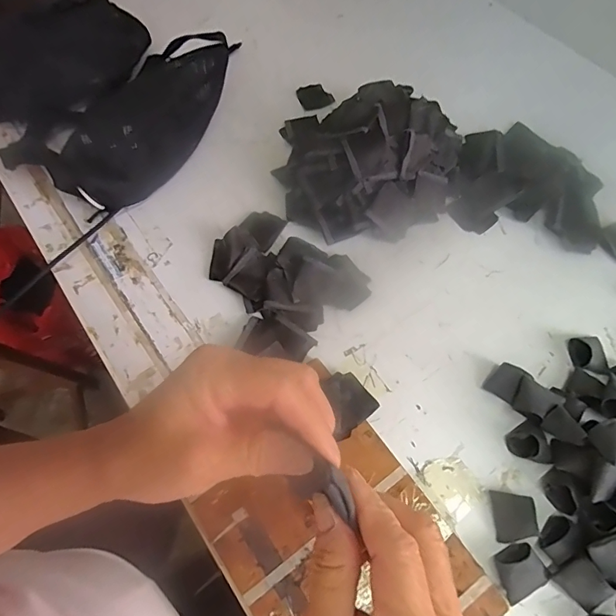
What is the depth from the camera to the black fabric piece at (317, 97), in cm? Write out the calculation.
Edges: (299, 102), (331, 94)
Real size across the view ~ 5.1 cm
Size in the image = sqrt((331 - 299)**2 + (102 - 94)**2) = 33 px
Focal length ~ 430 px
Depth = focal length * real size / size in the image = 430 * 5.1 / 33 = 66.5 cm
